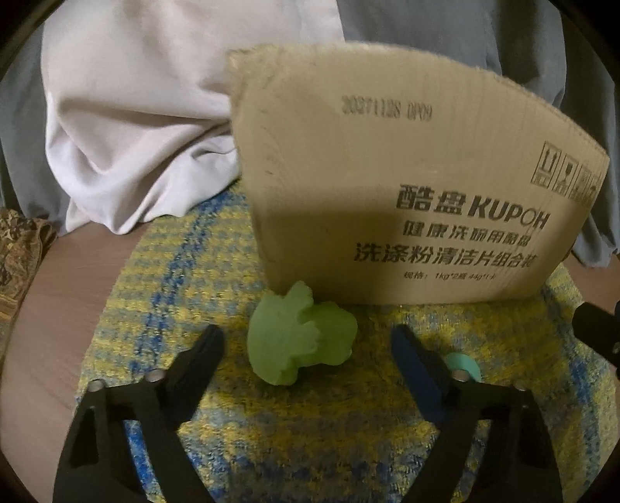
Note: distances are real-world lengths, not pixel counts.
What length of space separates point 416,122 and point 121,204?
300 mm

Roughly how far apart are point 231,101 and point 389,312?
14.9cm

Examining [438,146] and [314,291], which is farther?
[314,291]

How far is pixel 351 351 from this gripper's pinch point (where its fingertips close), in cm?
3.4

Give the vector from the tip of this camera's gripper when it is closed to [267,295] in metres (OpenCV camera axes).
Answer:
(-0.024, -0.015, 0.011)

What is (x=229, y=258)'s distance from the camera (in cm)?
19.9

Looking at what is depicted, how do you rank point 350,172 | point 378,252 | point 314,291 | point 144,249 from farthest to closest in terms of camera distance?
point 144,249
point 314,291
point 378,252
point 350,172

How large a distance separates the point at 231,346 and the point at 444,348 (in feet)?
0.461

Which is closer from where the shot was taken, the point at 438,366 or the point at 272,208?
the point at 438,366

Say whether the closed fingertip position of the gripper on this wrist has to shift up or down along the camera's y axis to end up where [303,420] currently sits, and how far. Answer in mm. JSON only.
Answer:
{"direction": "down", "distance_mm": 52}

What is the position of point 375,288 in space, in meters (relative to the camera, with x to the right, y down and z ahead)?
(0.042, 0.016, 0.142)

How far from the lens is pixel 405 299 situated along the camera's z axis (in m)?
0.149

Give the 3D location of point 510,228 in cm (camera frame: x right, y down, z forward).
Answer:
(11.1, -1.9, 9.4)

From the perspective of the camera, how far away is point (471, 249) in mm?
109

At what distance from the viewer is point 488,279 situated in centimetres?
12.7

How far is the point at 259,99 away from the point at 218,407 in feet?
0.504

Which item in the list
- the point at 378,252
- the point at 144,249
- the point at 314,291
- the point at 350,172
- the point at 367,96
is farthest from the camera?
the point at 144,249

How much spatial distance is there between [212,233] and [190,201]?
0.068 meters

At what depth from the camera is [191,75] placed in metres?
0.197

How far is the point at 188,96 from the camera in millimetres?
205

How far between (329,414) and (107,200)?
302mm

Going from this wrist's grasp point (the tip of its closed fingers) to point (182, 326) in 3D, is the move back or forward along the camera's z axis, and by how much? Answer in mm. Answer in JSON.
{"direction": "forward", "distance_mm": 22}

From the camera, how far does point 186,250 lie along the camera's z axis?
0.210m

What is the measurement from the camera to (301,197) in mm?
98

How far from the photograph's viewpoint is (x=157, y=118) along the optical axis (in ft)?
0.684

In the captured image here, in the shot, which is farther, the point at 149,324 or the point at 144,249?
the point at 144,249

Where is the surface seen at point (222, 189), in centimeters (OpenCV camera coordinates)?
(-10.7, -9.2, 27.8)
